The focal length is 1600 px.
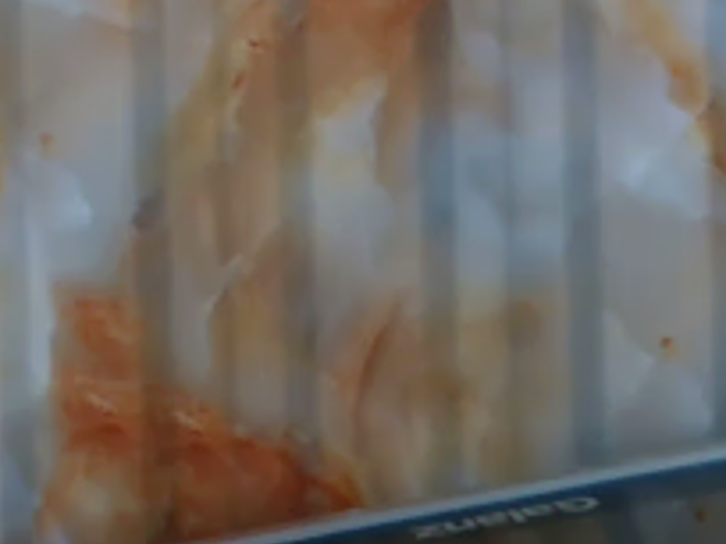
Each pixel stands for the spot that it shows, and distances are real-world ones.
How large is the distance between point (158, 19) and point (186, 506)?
13.5 centimetres

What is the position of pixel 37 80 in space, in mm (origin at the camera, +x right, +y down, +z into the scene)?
(-89, -52, 430)

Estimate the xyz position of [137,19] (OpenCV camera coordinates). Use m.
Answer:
(-0.061, -0.069, 0.433)

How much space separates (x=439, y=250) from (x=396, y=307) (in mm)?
20

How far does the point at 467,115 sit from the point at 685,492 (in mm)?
119

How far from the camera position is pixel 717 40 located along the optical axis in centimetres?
45.5

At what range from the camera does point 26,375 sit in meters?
0.44

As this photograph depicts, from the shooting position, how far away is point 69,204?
1.426ft

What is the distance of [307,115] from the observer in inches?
17.38

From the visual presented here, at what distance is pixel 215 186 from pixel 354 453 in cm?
8.3

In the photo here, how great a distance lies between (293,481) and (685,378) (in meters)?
0.11

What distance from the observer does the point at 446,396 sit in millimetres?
454

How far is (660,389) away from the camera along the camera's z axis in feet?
1.51

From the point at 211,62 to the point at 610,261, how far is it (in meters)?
0.12

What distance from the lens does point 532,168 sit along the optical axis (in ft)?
1.48

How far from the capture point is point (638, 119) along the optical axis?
17.88 inches

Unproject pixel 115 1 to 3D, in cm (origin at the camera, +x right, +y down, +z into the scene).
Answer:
(-6.7, -7.4, 43.1)

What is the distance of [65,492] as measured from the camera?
1.448 feet
